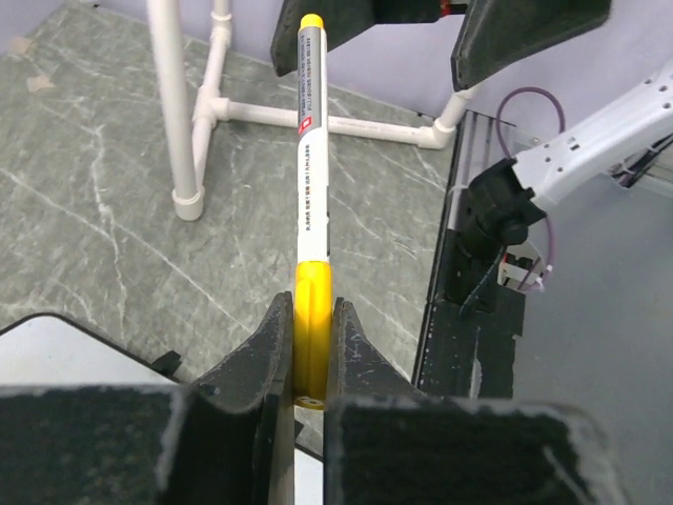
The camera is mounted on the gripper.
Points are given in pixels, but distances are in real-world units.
Report the point-to-point distance between the spot at pixel (358,125) and the spot at pixel (661,442). Answer: 59.0 cm
Which would the camera see as farther away: the spot at pixel (106,396) or the spot at pixel (595,79)? Answer: the spot at pixel (595,79)
Tell me how far into the scene the spot at pixel (664,120) sits, measured from the camera. Answer: 43.3 cm
Now determine: the spot at pixel (375,110) or the spot at pixel (219,145), which is farther from the camera? Answer: the spot at pixel (375,110)
Who's farther from the camera here, the spot at pixel (661,442) or the spot at pixel (358,125)? Answer: the spot at pixel (358,125)
Give an estimate of the distance between the spot at pixel (664,120) and the spot at pixel (595,79). Answer: 31.9 cm
